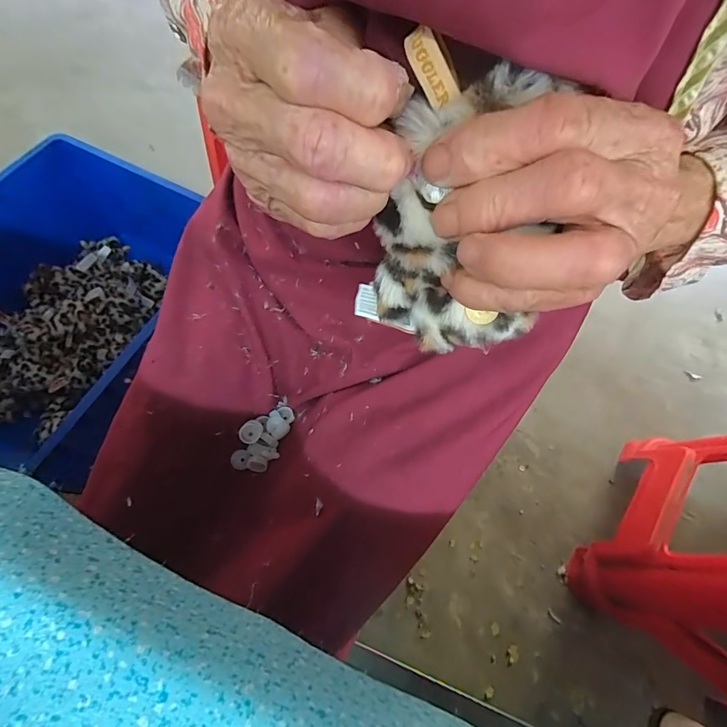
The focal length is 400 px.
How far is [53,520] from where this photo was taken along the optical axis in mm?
146

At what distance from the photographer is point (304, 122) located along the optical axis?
0.389 ft

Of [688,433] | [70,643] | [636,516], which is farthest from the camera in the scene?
[688,433]

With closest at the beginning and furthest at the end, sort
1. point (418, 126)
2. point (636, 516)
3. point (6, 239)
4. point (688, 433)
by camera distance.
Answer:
point (418, 126) < point (636, 516) < point (6, 239) < point (688, 433)

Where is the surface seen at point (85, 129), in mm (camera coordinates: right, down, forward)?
(-951, -799, 1354)

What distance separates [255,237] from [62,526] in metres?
0.227

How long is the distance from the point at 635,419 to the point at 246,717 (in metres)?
1.122

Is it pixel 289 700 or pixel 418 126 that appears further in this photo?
pixel 418 126

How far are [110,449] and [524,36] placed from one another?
0.346 m

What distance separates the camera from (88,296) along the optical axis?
897 millimetres

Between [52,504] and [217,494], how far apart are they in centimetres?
17.0

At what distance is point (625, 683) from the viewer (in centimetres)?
74.8

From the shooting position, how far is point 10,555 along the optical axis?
0.126 metres

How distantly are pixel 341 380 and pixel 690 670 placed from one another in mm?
900

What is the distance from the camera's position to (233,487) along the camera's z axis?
1.055ft

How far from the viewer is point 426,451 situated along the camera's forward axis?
0.879 feet

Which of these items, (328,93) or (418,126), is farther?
(418,126)

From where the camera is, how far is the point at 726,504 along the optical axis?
0.904m

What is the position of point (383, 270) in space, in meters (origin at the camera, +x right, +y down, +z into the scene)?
(0.010, -0.044, 0.188)

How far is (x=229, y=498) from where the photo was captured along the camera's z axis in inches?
12.57

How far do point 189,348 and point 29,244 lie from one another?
855 mm

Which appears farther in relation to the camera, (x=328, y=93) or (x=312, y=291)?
(x=312, y=291)

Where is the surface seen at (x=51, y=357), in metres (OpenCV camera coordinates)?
(-0.662, -0.013, 0.841)
